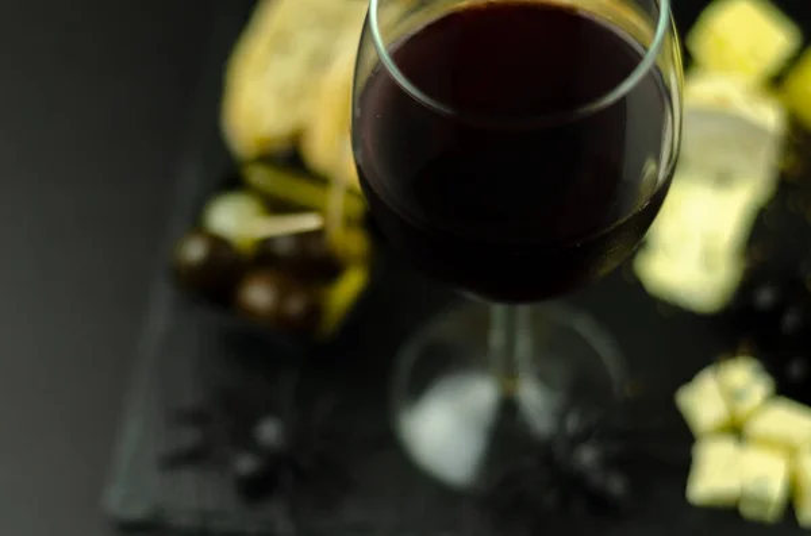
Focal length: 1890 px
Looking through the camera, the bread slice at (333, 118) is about 57 cm away.
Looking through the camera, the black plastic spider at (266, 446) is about 55 cm away.
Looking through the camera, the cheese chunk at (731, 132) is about 57 cm away.
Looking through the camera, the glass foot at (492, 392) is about 58 cm away.
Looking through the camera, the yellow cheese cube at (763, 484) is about 53 cm away.
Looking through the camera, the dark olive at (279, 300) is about 55 cm away.
